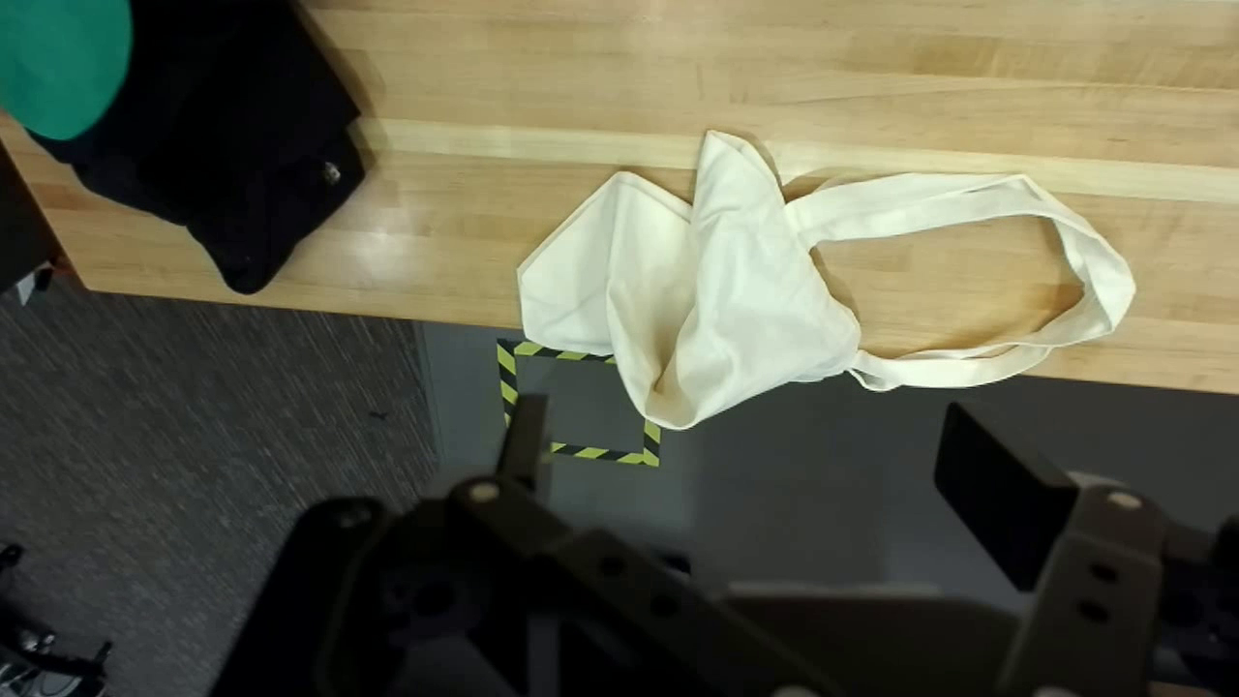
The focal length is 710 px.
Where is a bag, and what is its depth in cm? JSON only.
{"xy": [750, 291], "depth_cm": 54.1}
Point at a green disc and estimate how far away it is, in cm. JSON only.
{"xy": [63, 63], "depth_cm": 39.7}
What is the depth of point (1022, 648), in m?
0.075
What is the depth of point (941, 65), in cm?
47.8
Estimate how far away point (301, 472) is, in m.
2.626
